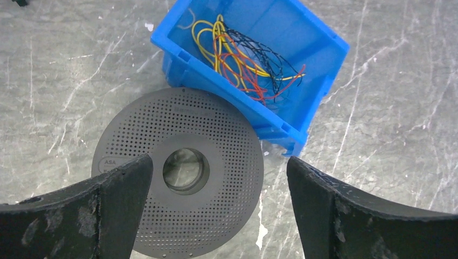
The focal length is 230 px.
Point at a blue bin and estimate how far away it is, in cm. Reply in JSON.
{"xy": [277, 21], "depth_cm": 31.8}
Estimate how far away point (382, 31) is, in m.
0.49
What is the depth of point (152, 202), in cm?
25.8
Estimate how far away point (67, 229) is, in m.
0.07
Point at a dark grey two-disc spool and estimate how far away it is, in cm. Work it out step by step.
Location: (180, 118)
Edges: (142, 97), (224, 243)
Apparent size = sqrt((224 - 142)^2 + (243 - 97)^2) = 167 px
Real size ≈ 19.8 cm
Depth = focal length * real size / apparent size = 230 * 19.8 / 167 = 27.3 cm
